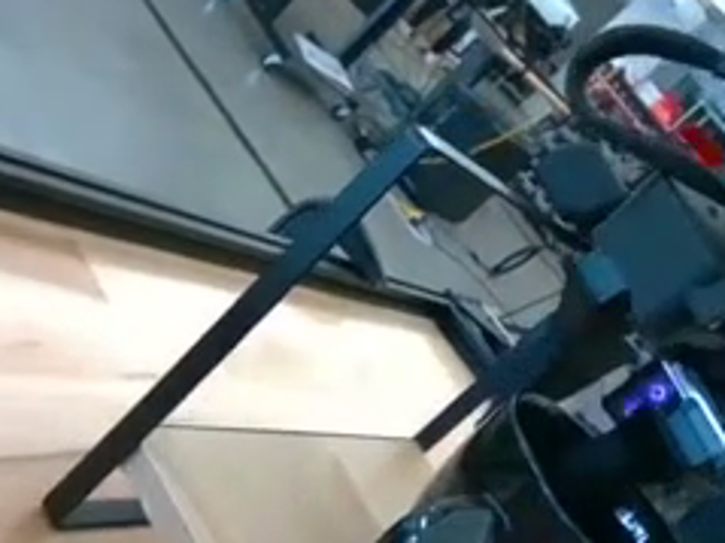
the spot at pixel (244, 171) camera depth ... 3.30 m.
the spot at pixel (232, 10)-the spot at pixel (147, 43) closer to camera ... The spot at pixel (147, 43).
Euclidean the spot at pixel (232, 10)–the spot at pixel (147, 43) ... 0.96 m.
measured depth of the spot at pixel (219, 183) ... 3.11 m.
